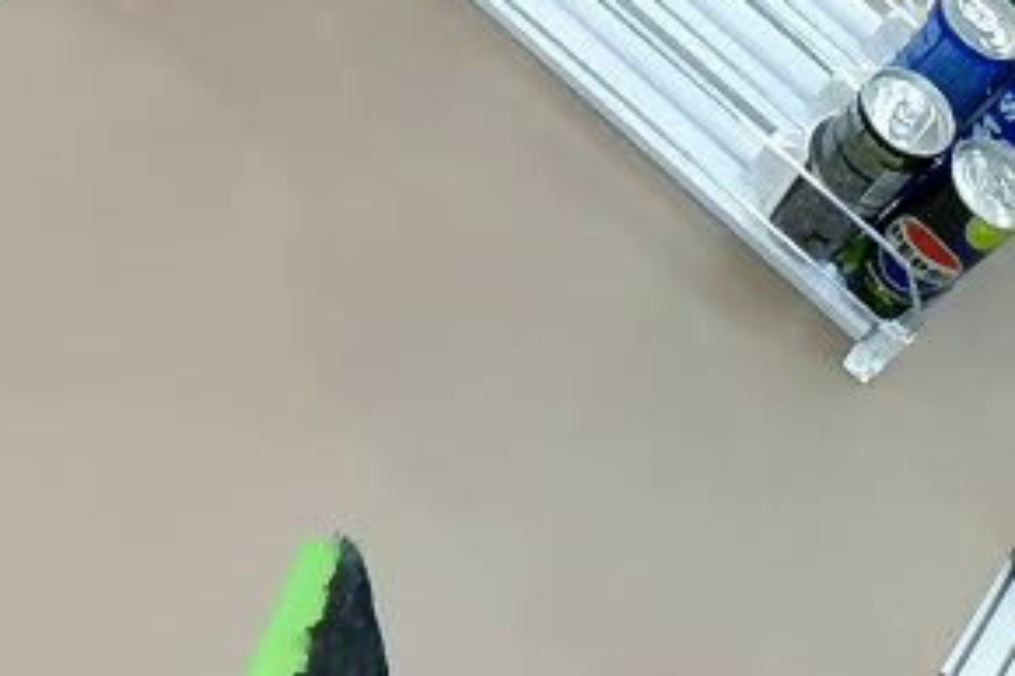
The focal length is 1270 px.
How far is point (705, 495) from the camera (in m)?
0.609
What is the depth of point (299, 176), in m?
0.619
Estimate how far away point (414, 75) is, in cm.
67.4
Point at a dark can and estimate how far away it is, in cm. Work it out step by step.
Location: (876, 145)
Edge pixels: (821, 123), (895, 197)
Span in pixels = sqrt((895 - 821)**2 + (197 - 123)**2) = 105 px
Actual span ~ 5.3 cm
Distance from the camera = focal length * actual span / span in pixels = 1270 * 5.3 / 105 = 64.1 cm
